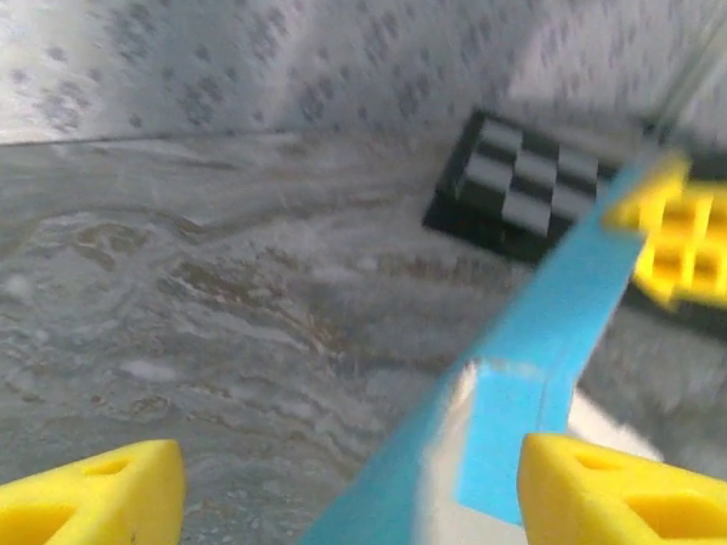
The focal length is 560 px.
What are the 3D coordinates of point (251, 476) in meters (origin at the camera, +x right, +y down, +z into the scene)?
(-0.062, 0.112, 0.308)

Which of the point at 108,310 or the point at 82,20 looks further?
the point at 82,20

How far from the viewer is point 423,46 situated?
1.892 ft

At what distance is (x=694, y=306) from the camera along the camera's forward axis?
468 mm

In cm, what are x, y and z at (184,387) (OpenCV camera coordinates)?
(-10.8, 7.0, 33.7)

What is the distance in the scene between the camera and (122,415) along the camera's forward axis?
31.5 cm

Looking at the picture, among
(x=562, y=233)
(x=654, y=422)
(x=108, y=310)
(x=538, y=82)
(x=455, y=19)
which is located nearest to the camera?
(x=108, y=310)

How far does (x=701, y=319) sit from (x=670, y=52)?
1.501ft

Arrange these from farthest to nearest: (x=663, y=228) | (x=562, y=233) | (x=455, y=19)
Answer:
(x=455, y=19) → (x=562, y=233) → (x=663, y=228)

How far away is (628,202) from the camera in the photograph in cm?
21.3

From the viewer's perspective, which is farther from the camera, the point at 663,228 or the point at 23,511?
the point at 663,228

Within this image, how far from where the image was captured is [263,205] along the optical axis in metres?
0.475

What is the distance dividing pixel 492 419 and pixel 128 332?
27.9 centimetres

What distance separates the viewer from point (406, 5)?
0.534m

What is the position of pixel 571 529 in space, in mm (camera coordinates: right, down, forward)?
(27, 34, 75)

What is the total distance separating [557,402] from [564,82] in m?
0.659

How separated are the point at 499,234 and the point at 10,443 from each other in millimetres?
379

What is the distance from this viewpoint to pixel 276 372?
0.360 m

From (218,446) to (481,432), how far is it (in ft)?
0.695

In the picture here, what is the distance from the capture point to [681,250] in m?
0.204

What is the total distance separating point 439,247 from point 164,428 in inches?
10.71

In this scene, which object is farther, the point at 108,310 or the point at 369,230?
the point at 369,230

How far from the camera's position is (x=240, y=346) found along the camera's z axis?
36.8 centimetres
